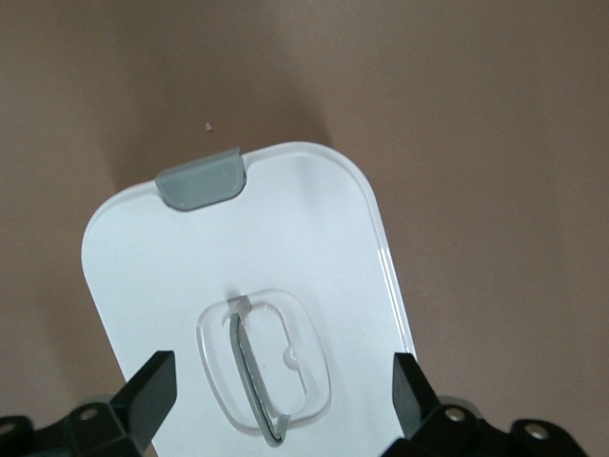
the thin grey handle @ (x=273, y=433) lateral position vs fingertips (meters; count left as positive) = 0.016
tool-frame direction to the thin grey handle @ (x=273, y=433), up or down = down
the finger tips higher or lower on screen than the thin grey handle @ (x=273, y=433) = higher
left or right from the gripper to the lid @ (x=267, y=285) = left
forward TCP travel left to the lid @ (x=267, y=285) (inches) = 4.8
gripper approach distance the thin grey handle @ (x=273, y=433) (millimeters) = 107
